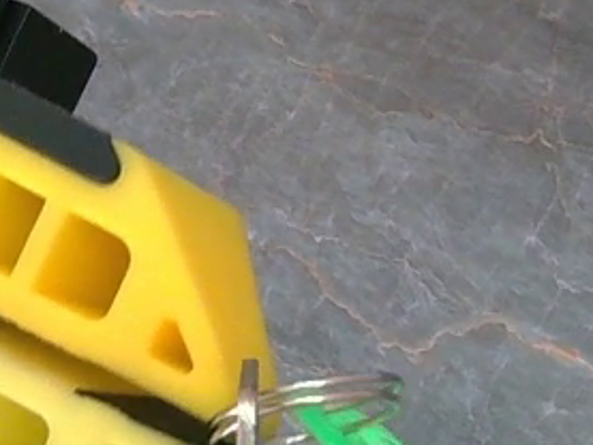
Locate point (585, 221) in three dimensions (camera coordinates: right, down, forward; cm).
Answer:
(13.5, -0.1, 39.8)

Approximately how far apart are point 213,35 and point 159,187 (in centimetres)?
42.8

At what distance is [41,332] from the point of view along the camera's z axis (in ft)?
0.334

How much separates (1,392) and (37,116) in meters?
0.034

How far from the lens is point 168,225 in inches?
4.04

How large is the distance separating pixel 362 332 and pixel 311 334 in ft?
0.090

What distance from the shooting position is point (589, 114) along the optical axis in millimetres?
412

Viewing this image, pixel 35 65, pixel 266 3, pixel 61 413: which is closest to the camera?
pixel 61 413

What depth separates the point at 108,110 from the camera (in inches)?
20.87

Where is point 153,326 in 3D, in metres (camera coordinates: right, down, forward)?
(-0.018, 0.013, 0.101)

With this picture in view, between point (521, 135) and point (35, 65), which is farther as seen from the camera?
point (521, 135)

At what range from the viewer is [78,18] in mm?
565

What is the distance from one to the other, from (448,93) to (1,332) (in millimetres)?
362

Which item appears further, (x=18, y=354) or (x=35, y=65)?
(x=35, y=65)

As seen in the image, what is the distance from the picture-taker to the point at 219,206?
0.118 m

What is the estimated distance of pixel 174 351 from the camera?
0.103 m

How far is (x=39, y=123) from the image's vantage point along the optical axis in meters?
0.104

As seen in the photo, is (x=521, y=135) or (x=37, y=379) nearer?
(x=37, y=379)

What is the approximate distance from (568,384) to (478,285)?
0.060 m

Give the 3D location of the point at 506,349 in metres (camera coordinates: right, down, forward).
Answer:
(0.097, 0.059, 0.394)

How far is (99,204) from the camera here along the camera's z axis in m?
0.103

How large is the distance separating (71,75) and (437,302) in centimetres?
28.0

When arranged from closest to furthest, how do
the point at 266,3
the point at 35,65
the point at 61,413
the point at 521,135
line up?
the point at 61,413 → the point at 35,65 → the point at 521,135 → the point at 266,3
